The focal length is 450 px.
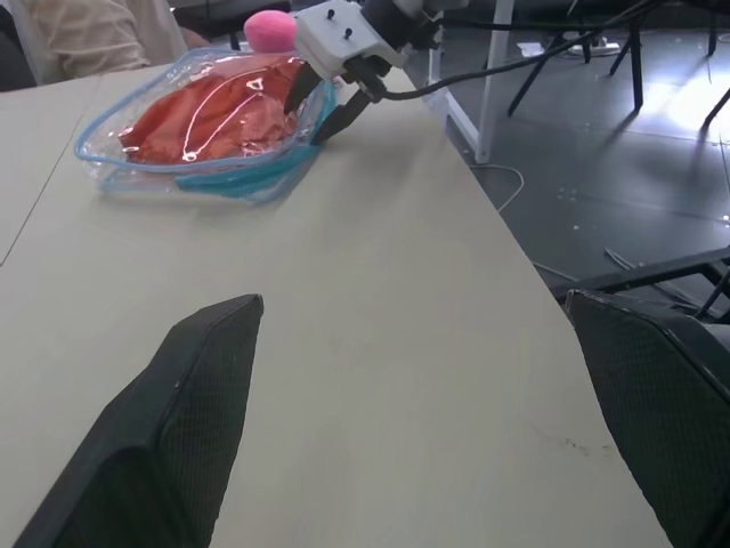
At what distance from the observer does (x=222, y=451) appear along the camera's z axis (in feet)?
0.245

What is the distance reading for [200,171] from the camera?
1.225ft

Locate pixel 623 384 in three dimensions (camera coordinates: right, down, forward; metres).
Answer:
(0.047, 0.020, 0.080)

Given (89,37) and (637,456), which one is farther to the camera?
(89,37)

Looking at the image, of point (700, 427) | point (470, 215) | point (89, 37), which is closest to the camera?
point (700, 427)

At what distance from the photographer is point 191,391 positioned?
0.064 m

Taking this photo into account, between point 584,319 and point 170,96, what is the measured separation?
0.453 m

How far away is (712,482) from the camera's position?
6.1 cm

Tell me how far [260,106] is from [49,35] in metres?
0.746

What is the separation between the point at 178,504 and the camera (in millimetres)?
61

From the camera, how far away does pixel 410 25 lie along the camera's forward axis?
343 mm

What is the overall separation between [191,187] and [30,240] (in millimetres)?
145

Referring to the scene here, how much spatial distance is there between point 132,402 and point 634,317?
81 mm

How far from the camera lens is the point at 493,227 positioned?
33.8cm

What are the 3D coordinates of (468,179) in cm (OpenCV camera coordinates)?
(8.8, -8.3, 38.6)

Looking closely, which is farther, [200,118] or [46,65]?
[46,65]

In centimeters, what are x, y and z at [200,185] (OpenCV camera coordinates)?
(-13.9, -7.6, 37.6)

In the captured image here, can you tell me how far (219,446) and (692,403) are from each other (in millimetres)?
72

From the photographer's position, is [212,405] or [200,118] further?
[200,118]

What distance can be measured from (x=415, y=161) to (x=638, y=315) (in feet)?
1.139

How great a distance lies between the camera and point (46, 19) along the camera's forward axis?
84.9cm

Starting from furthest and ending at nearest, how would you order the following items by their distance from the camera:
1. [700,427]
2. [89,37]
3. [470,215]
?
[89,37]
[470,215]
[700,427]

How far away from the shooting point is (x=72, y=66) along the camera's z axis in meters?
0.878
